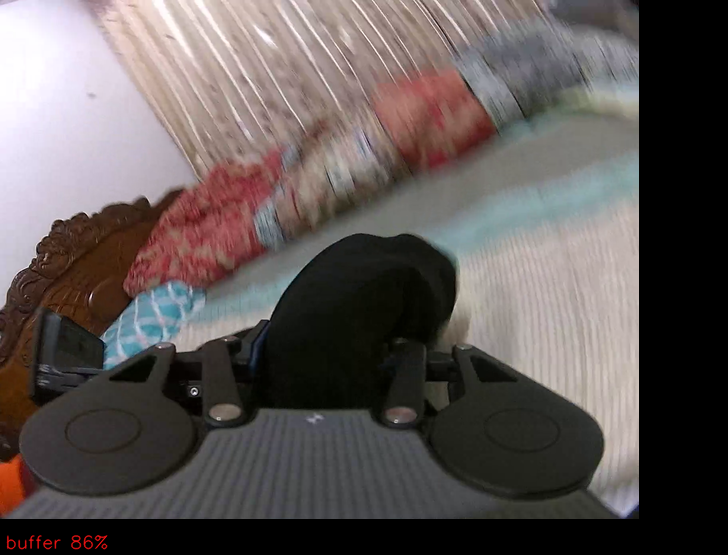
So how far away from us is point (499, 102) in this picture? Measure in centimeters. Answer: 45.3 centimetres
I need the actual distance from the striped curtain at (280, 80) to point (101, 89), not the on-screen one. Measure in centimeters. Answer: 104.8 centimetres
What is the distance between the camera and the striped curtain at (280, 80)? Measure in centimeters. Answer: 112.0 centimetres
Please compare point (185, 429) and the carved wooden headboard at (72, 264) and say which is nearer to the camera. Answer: point (185, 429)
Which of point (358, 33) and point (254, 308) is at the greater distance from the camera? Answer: point (358, 33)
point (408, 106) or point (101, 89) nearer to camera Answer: point (408, 106)
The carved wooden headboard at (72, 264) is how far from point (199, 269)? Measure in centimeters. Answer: 53.7 centimetres
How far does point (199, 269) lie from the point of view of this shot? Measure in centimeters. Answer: 94.4 centimetres
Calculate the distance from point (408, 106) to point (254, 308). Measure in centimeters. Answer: 57.1 centimetres
